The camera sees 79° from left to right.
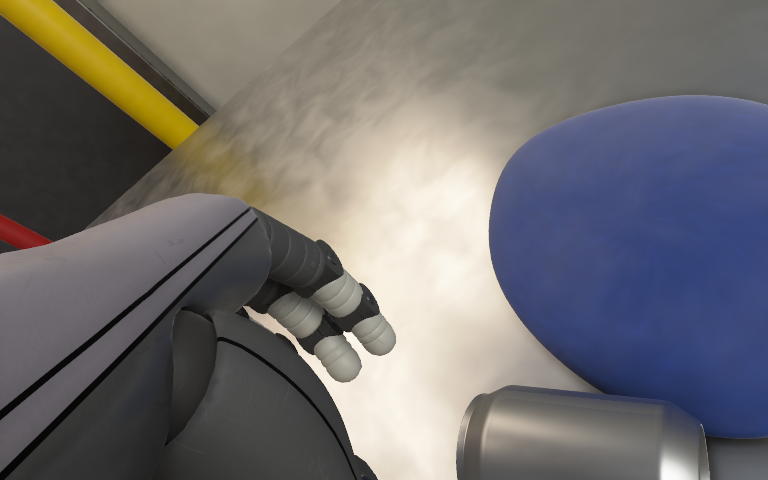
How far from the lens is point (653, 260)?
0.858 feet

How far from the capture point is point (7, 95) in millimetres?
1420

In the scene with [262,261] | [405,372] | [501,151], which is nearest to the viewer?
[262,261]

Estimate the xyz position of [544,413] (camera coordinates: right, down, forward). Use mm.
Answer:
(73, 79, 212)

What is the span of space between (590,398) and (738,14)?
0.330 meters

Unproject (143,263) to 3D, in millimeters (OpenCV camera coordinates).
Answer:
(-38, 4, 73)

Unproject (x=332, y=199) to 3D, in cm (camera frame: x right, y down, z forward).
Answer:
(-5.8, -4.5, 52.1)

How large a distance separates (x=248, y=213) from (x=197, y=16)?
1.720 metres

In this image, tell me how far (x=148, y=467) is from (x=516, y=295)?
11.10 inches

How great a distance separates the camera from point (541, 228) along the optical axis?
0.324m

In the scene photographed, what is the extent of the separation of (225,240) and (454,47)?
52.2cm

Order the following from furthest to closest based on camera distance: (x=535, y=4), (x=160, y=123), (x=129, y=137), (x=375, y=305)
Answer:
(x=129, y=137) → (x=160, y=123) → (x=535, y=4) → (x=375, y=305)

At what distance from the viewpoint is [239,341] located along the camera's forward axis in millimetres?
76

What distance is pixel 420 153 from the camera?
0.478 metres

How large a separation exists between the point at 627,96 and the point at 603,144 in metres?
0.071

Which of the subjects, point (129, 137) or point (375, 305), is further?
point (129, 137)

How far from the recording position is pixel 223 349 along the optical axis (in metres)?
0.073

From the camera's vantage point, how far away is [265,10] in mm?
1607

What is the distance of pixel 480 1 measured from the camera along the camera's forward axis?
57.7 cm

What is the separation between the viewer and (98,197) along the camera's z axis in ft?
5.566

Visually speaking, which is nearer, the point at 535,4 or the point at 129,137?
the point at 535,4

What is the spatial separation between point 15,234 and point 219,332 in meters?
1.112

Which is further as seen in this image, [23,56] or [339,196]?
[23,56]
